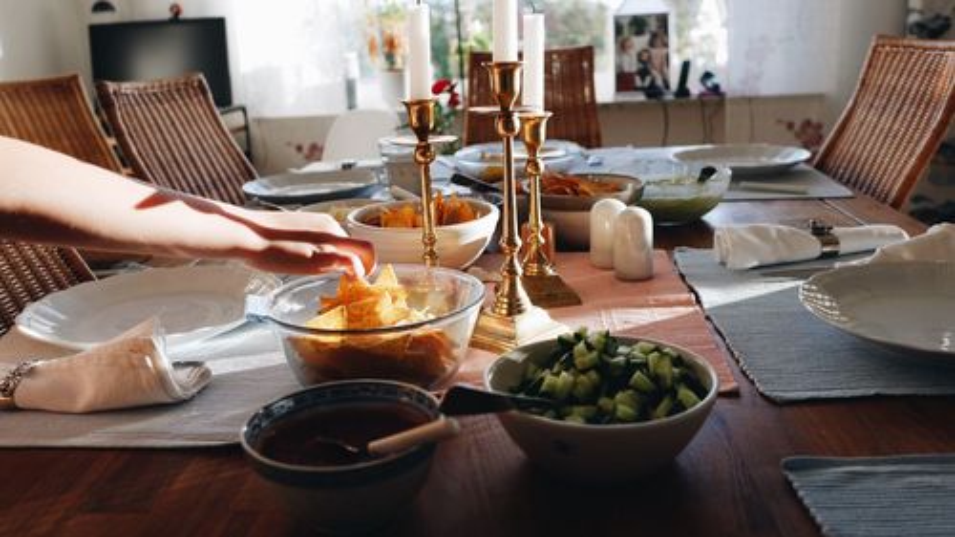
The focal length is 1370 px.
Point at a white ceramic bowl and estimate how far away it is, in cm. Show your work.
Pixel: (598, 438)
Opposite edges: (499, 417), (694, 434)
Apparent size = √((694 - 499)² + (434 - 417)²) = 196 px
Physical size ≈ 14.1 cm
Depth = focal length · physical size / apparent size = 1370 · 14.1 / 196 = 98.6 cm
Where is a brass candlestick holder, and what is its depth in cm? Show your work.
Pixel: (510, 291)
Opposite edges: (503, 62), (510, 348)
Apparent size = √((510 - 503)² + (348 - 62)²) = 286 px
Physical size ≈ 26.6 cm
Depth = focal length · physical size / apparent size = 1370 · 26.6 / 286 = 127.4 cm
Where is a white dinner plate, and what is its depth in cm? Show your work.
Pixel: (144, 300)
Opposite edges: (18, 323), (277, 285)
Apparent size = √((277 - 18)² + (323 - 285)²) = 262 px
Physical size ≈ 27.4 cm
Depth = focal length · physical size / apparent size = 1370 · 27.4 / 262 = 143.3 cm
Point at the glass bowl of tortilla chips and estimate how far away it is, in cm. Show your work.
Pixel: (375, 323)
Opposite edges: (253, 318), (476, 320)
Apparent size = √((476 - 253)² + (320 - 318)²) = 223 px
Physical size ≈ 18.8 cm
Depth = focal length · physical size / apparent size = 1370 · 18.8 / 223 = 115.5 cm
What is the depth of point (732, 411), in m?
1.12
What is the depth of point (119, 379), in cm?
115.6
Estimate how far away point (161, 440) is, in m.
1.11
